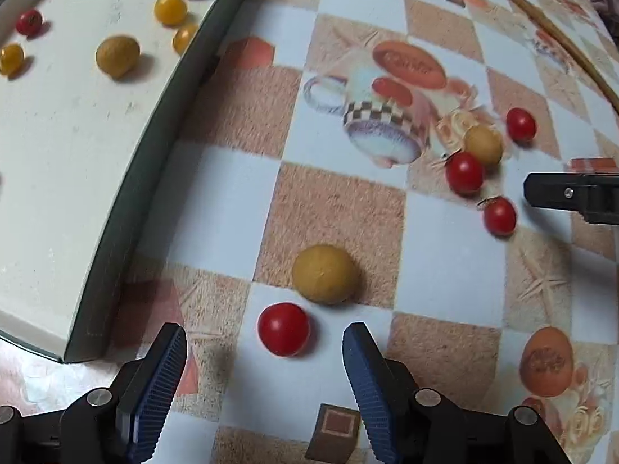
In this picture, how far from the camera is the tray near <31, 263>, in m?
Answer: It's about 0.145 m away.
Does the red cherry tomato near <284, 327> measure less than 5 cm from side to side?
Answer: Yes
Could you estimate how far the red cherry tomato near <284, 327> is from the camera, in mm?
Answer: 127 mm, roughly.
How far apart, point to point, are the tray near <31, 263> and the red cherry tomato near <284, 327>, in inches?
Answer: My estimate is 5.0 in.
